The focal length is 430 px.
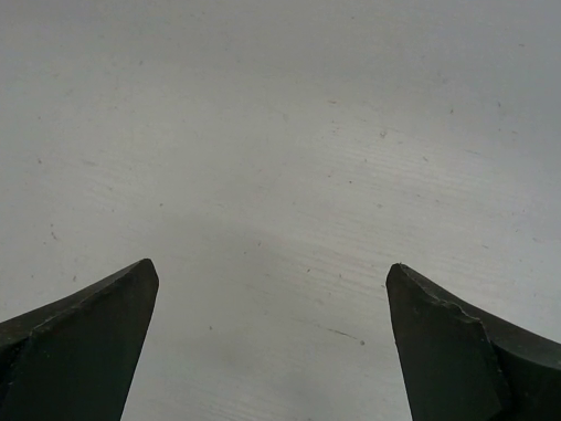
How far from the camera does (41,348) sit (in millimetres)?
82

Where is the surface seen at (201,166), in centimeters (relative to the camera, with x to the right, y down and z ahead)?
(-5.2, -2.9, 28.9)

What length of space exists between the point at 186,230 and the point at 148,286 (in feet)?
0.438

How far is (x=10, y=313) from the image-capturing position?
0.903ft

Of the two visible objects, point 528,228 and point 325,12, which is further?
point 325,12

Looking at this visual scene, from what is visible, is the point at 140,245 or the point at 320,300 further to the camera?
the point at 140,245

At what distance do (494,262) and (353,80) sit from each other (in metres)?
0.148

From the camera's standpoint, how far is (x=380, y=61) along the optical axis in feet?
0.974

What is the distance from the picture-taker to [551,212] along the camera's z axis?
0.838 feet

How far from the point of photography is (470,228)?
0.847 ft

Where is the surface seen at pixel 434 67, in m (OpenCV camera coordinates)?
(0.104, -0.096, 0.291)

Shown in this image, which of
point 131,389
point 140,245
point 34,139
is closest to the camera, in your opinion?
point 131,389

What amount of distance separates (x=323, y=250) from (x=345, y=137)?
0.076 m

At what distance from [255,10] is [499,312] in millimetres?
262

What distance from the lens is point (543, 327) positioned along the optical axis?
0.780ft

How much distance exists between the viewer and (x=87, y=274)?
0.908ft

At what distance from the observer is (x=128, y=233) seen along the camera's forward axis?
28.2 cm

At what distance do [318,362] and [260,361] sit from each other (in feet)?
0.112

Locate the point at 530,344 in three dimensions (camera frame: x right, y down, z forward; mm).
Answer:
(48, 25, 80)

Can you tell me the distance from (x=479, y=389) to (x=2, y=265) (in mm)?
302

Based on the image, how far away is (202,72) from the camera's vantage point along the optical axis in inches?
12.20

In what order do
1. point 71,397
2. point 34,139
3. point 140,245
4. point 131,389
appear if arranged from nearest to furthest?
point 71,397, point 131,389, point 140,245, point 34,139
